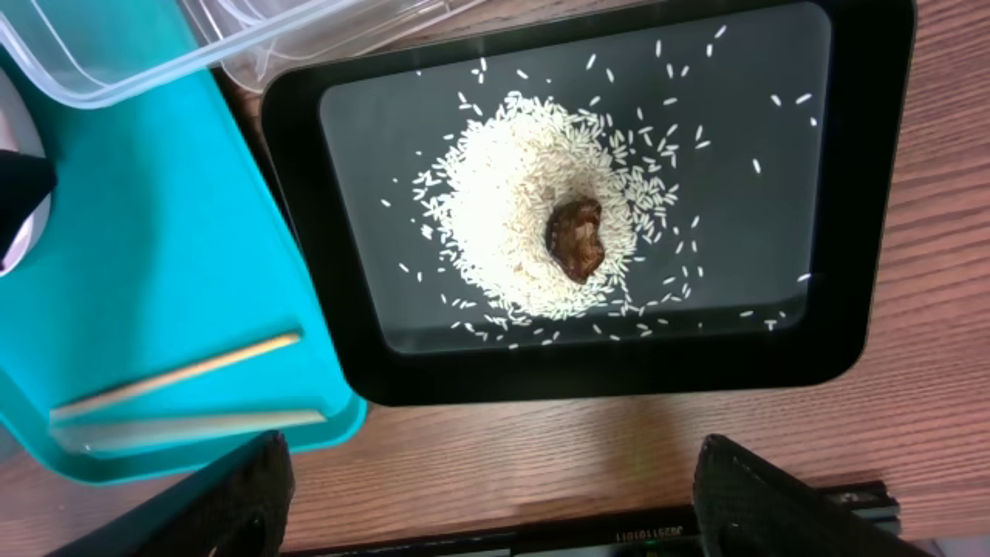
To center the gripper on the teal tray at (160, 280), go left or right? left
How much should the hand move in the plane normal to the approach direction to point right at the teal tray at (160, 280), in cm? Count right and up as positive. (-22, -7)
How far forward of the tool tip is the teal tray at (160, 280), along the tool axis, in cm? 22
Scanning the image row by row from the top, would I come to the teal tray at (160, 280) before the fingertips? yes
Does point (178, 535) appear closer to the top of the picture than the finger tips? no
